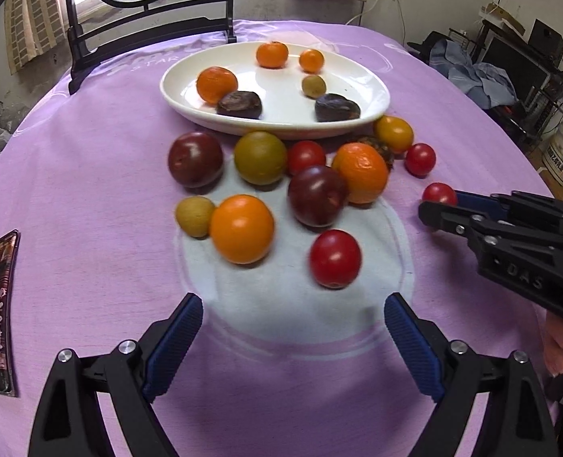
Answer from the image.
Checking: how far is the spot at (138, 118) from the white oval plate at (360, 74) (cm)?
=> 28.4
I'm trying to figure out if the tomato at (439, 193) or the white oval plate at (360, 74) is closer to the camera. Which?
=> tomato
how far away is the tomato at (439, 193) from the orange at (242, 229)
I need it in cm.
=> 13.6
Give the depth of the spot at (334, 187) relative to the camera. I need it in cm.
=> 14.3
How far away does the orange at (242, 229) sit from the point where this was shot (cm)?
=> 12.5
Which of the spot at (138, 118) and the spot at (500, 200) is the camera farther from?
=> spot at (138, 118)
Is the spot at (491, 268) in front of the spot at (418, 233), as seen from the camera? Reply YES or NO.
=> YES.
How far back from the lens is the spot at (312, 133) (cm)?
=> 17.8
